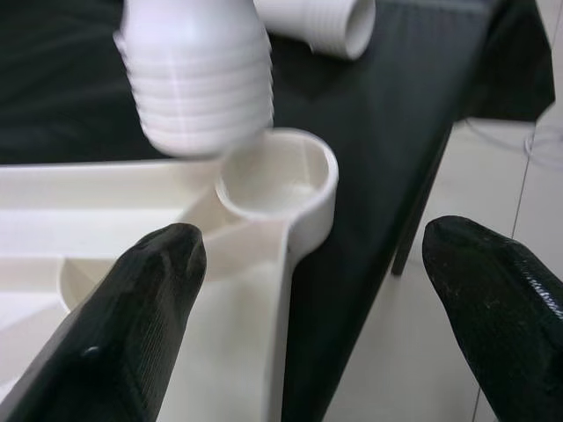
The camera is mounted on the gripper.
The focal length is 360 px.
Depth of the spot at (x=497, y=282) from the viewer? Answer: 7.0cm.
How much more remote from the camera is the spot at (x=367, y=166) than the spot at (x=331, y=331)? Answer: Looks like 5.9cm.
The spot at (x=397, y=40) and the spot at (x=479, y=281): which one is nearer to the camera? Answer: The spot at (x=479, y=281), by the look of it.
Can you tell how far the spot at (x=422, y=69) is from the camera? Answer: It's 26.1cm away.
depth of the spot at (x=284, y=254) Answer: I'd say 13.1cm.
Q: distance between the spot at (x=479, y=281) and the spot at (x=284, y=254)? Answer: Around 6.9cm, point to point.
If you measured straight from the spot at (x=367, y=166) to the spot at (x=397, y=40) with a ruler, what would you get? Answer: About 15.5cm.
